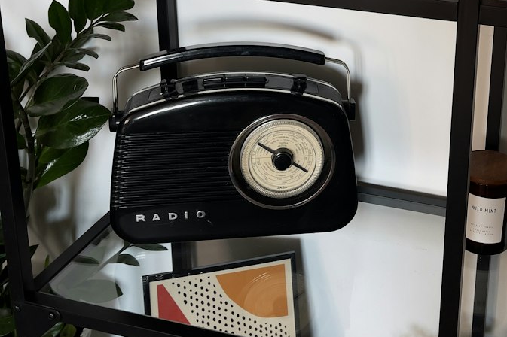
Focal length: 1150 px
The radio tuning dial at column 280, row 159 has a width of 0.10m.
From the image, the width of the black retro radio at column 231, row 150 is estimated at 0.26m.
